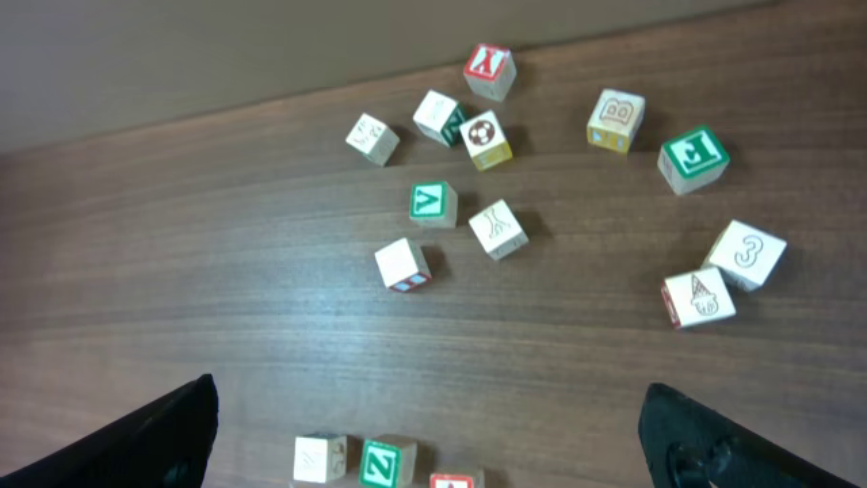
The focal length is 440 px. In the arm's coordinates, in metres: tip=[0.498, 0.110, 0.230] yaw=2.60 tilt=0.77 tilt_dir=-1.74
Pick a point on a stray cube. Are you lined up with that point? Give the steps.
Stray cube: at (748, 250)
Where the gripper would land if lowered vertically: (542, 380)
Error right in the image ≈ 0.128 m
Error up in the image ≈ 0.076 m
Image right, in the arm's axes = (cos(yaw), sin(yaw)) = (cos(2.60), sin(2.60)) = (-0.857, 0.516)
Image up, in the arm's axes = (-sin(yaw), cos(yaw)) = (-0.516, -0.857)
Move = error right * image right + error up * image up = 0.128 * (-0.857, 0.516) + 0.076 * (-0.516, -0.857) = (-0.149, 0.001) m
Target = tip + move = (0.498, 0.110) + (-0.149, 0.001) = (0.349, 0.111) m
Length of the move = sqrt((-0.149)^2 + 0.001^2) = 0.149 m
Lined up (within 0.02 m)? 0.149 >= 0.02, so no
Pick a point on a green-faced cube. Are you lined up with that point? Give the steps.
Green-faced cube: at (694, 156)
Where the gripper would land if lowered vertically: (542, 380)
Error right in the image ≈ 0.108 m
Error up in the image ≈ 0.140 m
Image right, in the arm's axes = (cos(yaw), sin(yaw)) = (cos(2.60), sin(2.60)) = (-0.857, 0.516)
Image up, in the arm's axes = (-sin(yaw), cos(yaw)) = (-0.516, -0.857)
Move = error right * image right + error up * image up = 0.108 * (-0.857, 0.516) + 0.140 * (-0.516, -0.857) = (-0.165, -0.064) m
Target = tip + move = (0.498, 0.110) + (-0.165, -0.064) = (0.333, 0.046) m
Length of the move = sqrt((-0.165)^2 + (-0.064)^2) = 0.177 m
Lined up (within 0.02 m)? 0.177 >= 0.02, so no
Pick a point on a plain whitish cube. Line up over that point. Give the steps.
Plain whitish cube: at (696, 298)
Where the gripper would land if lowered vertically: (542, 380)
Error right in the image ≈ 0.097 m
Error up in the image ≈ 0.048 m
Image right, in the arm's axes = (cos(yaw), sin(yaw)) = (cos(2.60), sin(2.60)) = (-0.857, 0.516)
Image up, in the arm's axes = (-sin(yaw), cos(yaw)) = (-0.516, -0.857)
Move = error right * image right + error up * image up = 0.097 * (-0.857, 0.516) + 0.048 * (-0.516, -0.857) = (-0.108, 0.009) m
Target = tip + move = (0.498, 0.110) + (-0.108, 0.009) = (0.390, 0.119) m
Length of the move = sqrt((-0.108)^2 + 0.009^2) = 0.108 m
Lined up already (within 0.02 m)? 0.108 >= 0.02, so no
